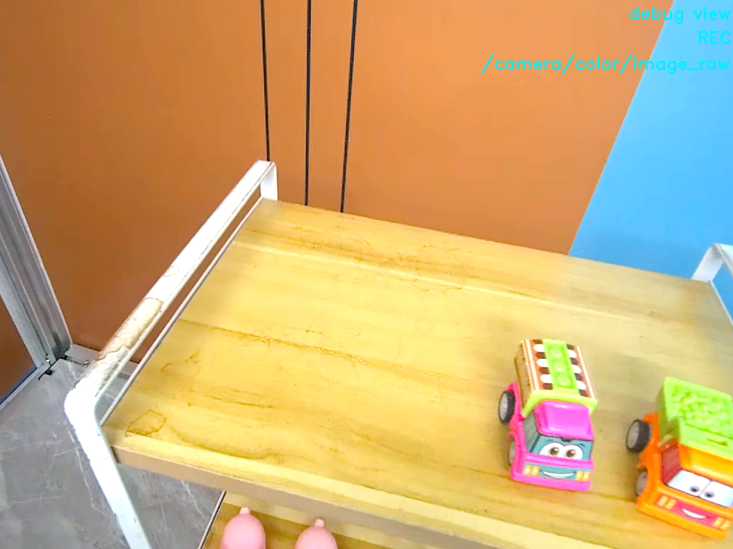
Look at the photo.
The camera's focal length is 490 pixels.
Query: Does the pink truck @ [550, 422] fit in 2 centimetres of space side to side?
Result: No.
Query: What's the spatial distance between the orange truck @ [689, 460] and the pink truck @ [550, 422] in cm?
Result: About 4.9 centimetres.
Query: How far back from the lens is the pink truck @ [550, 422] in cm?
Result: About 18.0 centimetres.
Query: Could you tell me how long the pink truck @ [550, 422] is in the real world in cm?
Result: About 5.5 centimetres.
